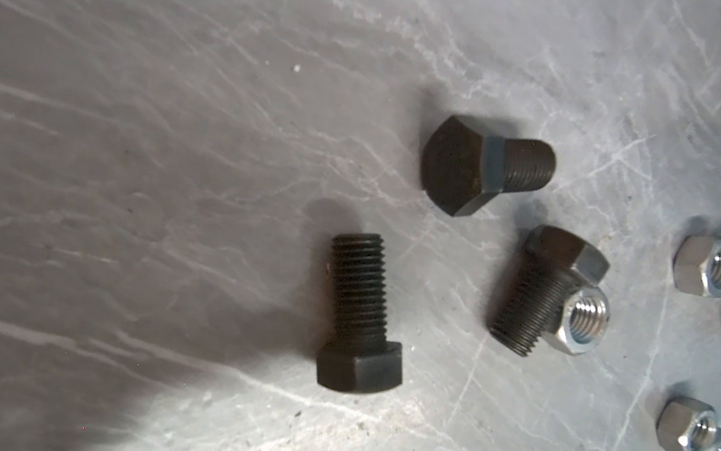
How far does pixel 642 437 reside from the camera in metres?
0.194

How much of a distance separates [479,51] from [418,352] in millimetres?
94

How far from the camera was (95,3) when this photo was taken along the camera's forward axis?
0.103 m

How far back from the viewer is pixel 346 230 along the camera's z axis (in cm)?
13.0

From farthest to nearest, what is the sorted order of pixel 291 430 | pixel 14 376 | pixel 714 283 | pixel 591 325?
pixel 714 283, pixel 591 325, pixel 291 430, pixel 14 376

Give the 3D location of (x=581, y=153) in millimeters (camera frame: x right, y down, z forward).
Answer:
(82, -24, 166)

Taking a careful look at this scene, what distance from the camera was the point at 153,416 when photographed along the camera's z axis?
0.110 meters

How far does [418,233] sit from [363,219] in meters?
0.020

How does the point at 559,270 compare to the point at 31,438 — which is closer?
the point at 31,438

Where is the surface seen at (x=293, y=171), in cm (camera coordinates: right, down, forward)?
(-1.9, -1.4, 12.3)

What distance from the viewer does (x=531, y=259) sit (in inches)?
6.07

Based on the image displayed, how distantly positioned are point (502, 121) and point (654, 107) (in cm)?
7.6

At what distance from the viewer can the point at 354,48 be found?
0.129 m

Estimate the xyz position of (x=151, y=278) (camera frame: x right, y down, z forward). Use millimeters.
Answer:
(-54, 13, 109)

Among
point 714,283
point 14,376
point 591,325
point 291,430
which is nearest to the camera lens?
point 14,376

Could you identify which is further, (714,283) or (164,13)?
(714,283)

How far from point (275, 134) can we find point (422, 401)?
0.095 metres

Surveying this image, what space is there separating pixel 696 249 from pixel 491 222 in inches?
4.16

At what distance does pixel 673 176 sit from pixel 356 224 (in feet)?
0.478

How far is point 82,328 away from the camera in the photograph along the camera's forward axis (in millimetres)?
103

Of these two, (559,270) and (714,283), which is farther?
(714,283)

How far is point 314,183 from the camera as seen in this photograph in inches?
4.94

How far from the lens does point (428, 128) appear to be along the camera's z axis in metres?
0.140
